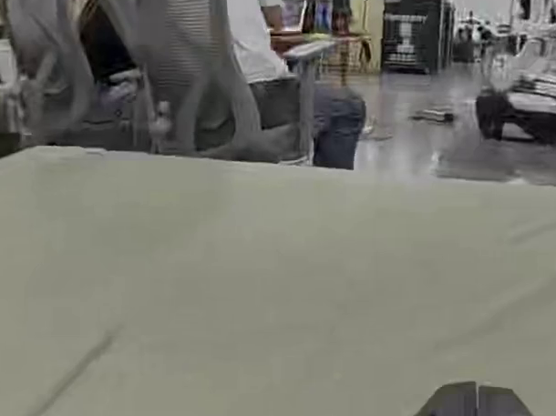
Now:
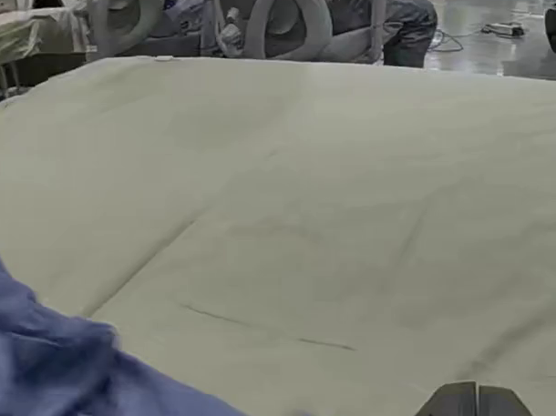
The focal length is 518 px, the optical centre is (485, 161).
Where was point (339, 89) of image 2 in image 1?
[265, 190]
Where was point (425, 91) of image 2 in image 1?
[349, 193]
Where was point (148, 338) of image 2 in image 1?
out of view
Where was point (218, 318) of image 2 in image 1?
out of view
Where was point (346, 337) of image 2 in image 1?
out of view
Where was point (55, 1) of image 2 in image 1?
out of view
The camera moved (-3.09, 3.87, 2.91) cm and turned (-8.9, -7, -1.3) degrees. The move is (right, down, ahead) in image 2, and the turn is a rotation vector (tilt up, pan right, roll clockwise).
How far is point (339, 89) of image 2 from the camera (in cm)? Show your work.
Same point in image 1: (265, 190)
Lens distortion: too large to triangulate
Depth by eye: about 91.6 cm
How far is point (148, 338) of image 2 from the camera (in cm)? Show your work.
Same point in image 1: out of view, so can't triangulate
Depth by eye: about 31.5 cm
